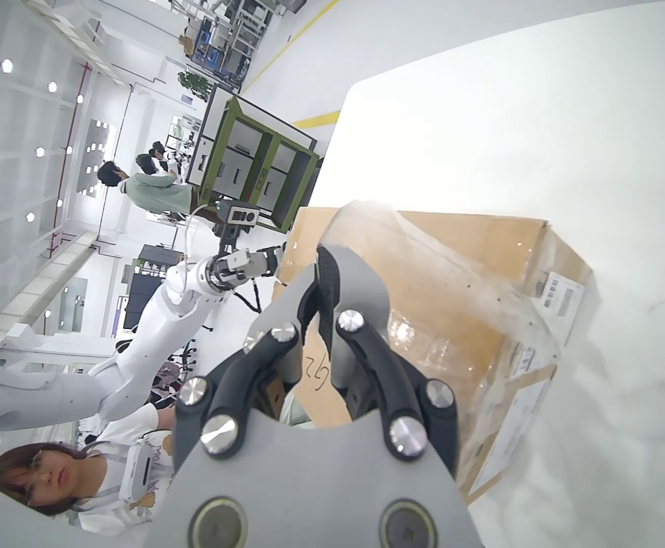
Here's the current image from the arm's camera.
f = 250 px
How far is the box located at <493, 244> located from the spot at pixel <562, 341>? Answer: 0.155 m.
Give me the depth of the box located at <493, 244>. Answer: 0.154 m.
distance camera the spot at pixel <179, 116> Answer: 5.577 m.
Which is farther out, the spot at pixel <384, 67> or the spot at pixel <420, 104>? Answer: The spot at pixel <384, 67>.
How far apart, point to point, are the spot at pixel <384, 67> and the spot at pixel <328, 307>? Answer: 2.126 m.
